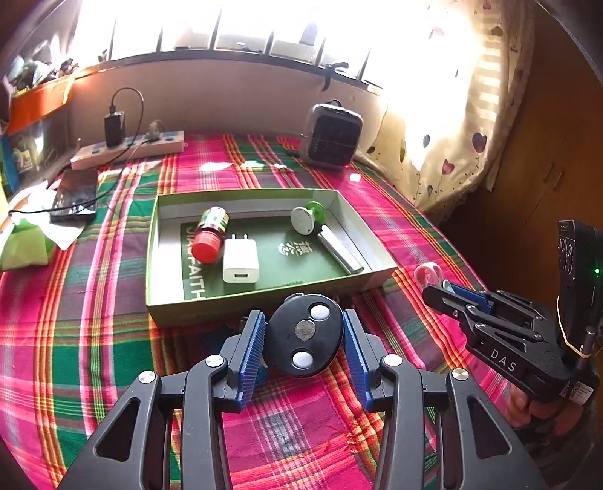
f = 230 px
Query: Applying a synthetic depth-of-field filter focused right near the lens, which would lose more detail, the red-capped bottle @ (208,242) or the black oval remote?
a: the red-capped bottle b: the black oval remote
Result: a
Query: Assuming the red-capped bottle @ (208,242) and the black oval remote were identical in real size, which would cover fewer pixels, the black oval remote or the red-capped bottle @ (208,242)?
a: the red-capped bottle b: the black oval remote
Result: a
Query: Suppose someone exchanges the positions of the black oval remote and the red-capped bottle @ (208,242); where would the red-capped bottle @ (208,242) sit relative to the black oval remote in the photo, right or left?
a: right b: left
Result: a
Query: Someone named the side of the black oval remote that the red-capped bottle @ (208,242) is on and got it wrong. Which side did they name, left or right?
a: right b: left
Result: a
